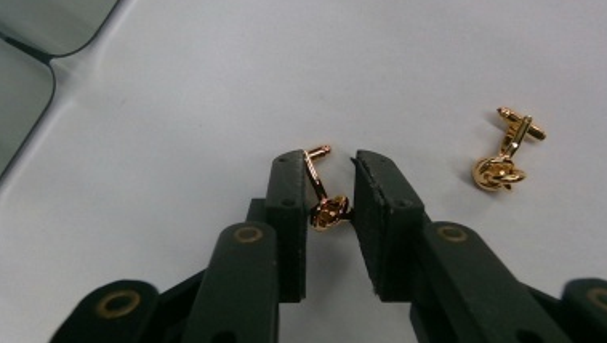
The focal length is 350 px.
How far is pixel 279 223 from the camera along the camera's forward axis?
0.073 metres

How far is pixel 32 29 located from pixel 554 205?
0.590 feet

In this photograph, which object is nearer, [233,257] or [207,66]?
[233,257]

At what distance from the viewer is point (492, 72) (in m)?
0.110

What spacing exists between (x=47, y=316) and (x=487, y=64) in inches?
6.47

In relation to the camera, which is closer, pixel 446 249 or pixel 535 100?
pixel 446 249

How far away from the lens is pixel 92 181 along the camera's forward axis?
117 mm

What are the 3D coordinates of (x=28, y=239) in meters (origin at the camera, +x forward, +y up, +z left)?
(0.116, -0.023, 0.091)

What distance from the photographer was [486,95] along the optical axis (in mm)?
110

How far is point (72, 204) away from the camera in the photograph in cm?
11.6

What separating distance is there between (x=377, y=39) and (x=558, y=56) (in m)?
0.058

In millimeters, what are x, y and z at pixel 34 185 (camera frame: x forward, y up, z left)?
(118, -5, 90)

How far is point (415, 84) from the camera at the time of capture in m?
0.111

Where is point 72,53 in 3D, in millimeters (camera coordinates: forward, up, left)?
(119, 40, 78)

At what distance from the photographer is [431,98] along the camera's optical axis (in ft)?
0.363

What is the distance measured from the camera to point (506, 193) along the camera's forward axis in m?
0.107

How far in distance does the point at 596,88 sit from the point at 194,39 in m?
0.131

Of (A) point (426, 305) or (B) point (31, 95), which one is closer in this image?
(A) point (426, 305)

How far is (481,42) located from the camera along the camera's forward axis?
0.111m

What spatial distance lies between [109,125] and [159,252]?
0.150 feet

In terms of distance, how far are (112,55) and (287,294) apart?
0.100 meters
